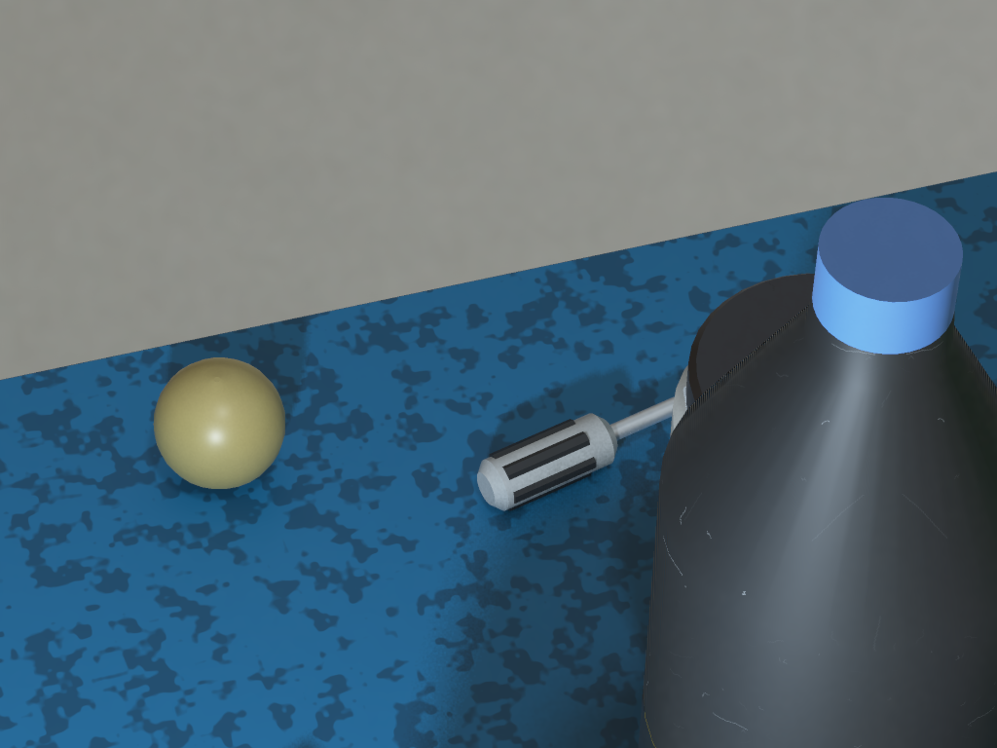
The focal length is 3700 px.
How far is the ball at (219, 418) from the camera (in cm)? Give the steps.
Actual size ≈ 3.9 cm
Edge pixels: (219, 357), (219, 488)
Size in pixels = 488 - 357 = 131 px
Distance from the camera = focal length * actual size / size in pixels = 3700 * 3.9 / 131 = 110.2 cm
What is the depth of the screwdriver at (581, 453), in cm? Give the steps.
Actual size ≈ 1.8 cm
Edge pixels: (566, 419), (590, 474)
Size in pixels = sqrt((590 - 566)^2 + (474 - 419)^2) = 60 px
Distance from the camera = focal length * actual size / size in pixels = 3700 * 1.8 / 60 = 111.0 cm
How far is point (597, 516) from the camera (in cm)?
112.0
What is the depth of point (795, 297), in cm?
99.9
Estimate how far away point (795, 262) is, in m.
1.192
